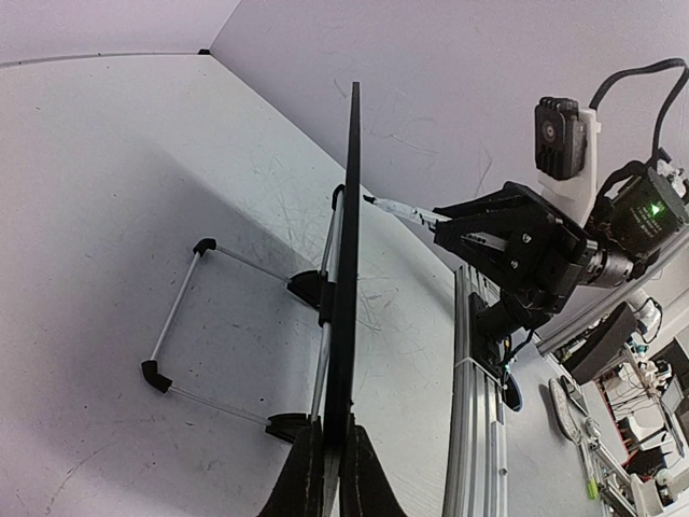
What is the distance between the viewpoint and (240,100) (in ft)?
2.05

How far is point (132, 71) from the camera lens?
17.84 inches

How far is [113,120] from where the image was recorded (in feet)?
1.19

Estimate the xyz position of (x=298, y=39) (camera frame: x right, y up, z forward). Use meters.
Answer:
(-0.075, 0.436, 0.666)

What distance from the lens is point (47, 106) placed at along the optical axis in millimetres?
302

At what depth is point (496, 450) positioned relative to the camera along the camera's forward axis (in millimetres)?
398

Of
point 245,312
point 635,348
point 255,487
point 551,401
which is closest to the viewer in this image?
point 255,487

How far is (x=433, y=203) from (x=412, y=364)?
15.24 inches

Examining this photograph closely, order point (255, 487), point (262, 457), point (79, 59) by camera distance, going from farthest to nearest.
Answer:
1. point (79, 59)
2. point (262, 457)
3. point (255, 487)

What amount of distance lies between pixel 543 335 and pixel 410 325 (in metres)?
0.54

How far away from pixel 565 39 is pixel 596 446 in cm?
89.9

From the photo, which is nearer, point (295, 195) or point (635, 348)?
point (295, 195)

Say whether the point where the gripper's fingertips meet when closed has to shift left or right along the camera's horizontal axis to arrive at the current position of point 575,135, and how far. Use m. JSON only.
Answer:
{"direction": "right", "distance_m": 0.159}

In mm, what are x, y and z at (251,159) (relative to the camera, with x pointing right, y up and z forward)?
(-122, 133, 511)

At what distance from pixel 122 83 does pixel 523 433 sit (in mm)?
816

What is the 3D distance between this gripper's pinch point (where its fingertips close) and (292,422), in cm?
20.0

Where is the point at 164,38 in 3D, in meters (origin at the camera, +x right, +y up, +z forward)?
(-0.325, 0.405, 0.564)

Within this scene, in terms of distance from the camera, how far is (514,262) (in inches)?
9.67

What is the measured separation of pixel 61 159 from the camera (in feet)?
0.92

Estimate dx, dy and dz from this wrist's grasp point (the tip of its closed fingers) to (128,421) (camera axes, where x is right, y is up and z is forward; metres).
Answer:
(-0.134, -0.058, 0.100)

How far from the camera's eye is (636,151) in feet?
1.79

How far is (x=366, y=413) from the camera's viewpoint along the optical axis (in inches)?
13.21

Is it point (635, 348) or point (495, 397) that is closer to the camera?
point (495, 397)

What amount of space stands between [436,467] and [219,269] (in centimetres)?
30.8

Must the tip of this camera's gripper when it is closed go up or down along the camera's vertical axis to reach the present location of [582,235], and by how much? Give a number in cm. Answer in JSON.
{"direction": "up", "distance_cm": 6.3}

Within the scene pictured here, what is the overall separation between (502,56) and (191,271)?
642 millimetres
